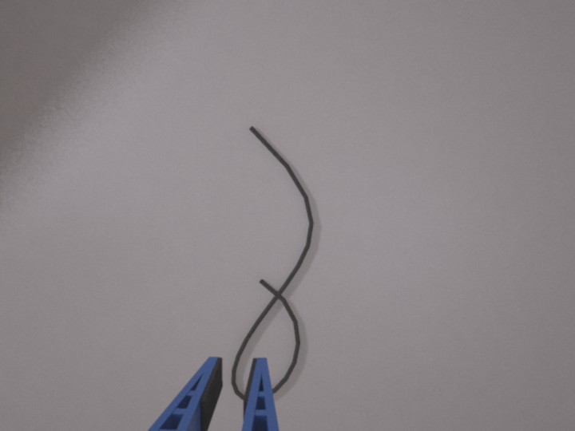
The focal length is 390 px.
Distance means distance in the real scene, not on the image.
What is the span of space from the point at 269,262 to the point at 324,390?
13.8cm

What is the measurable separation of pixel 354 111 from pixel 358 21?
0.08 metres

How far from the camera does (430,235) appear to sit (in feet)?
1.22

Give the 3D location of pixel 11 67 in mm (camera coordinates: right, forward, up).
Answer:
(-264, 370, 142)

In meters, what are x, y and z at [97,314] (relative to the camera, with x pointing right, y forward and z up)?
(-0.188, 0.382, -0.098)

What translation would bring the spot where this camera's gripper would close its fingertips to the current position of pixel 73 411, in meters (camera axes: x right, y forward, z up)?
(-0.194, 0.230, -0.132)

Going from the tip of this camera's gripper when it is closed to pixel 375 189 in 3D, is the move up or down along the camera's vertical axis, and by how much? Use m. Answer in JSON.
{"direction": "up", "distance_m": 0.089}

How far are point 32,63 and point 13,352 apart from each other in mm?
283

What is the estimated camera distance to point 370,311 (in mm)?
377

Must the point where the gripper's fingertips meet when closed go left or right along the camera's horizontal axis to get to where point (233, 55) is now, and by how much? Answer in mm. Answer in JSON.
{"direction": "left", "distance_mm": 31}

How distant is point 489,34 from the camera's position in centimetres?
36.1

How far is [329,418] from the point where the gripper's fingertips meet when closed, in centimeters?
27.1

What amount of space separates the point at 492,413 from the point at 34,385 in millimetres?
454

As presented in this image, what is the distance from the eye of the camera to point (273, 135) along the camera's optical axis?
0.37 meters

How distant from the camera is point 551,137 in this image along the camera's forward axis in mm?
365

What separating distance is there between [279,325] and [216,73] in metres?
0.25

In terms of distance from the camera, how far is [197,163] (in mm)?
372

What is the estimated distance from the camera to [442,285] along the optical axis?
0.37m

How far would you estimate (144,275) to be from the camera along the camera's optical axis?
1.243 ft

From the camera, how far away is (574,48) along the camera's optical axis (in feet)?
1.18

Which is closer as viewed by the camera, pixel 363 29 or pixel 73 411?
pixel 363 29

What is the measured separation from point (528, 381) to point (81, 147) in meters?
0.49

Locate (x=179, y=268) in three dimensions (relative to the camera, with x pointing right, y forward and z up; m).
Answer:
(-0.106, 0.378, -0.052)
